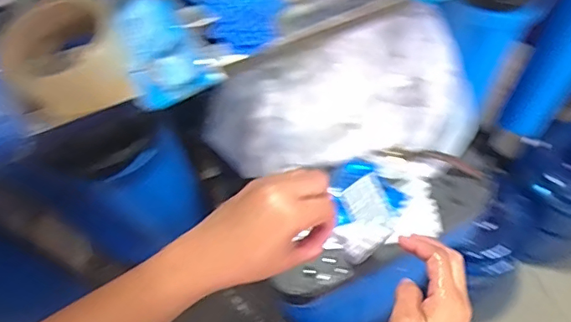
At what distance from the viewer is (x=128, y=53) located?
47.5 cm

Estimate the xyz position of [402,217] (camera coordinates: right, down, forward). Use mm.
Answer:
(149, 72, 635)

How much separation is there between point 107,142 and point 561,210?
3.441 feet

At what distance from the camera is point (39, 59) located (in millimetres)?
470

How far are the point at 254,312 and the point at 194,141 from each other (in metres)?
1.30

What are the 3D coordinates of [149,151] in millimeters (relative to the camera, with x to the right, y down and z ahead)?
(-134, -10, 518)

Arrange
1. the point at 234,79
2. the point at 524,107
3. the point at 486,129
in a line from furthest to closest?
1. the point at 486,129
2. the point at 524,107
3. the point at 234,79

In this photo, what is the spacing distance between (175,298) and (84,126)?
0.18m

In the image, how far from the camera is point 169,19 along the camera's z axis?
18.84 inches

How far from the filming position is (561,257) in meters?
1.26

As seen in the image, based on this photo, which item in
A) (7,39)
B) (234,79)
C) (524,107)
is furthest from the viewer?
(524,107)

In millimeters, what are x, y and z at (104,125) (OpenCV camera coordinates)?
(-164, -33, 476)

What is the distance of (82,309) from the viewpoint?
1.323 feet

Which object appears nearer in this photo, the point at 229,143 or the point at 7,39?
the point at 7,39

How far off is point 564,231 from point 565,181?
0.18m

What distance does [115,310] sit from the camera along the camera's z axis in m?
0.40

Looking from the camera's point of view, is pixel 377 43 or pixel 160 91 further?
pixel 377 43

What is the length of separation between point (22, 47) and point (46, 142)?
0.08 metres

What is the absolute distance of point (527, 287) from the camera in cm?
145.8

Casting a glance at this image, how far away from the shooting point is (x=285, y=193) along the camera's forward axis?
1.294ft

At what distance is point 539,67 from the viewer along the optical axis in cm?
87.6

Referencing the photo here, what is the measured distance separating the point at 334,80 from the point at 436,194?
7.95 inches

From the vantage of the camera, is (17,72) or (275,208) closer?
(275,208)
